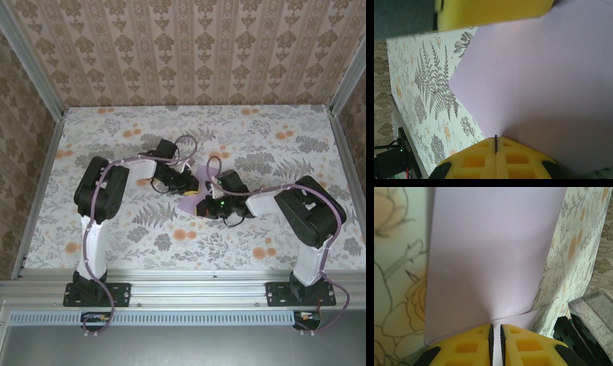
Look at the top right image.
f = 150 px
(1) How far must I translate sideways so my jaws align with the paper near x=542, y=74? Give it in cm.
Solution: Measured sideways from the fingers, the position of the paper near x=542, y=74 is 2.2 centimetres to the right.
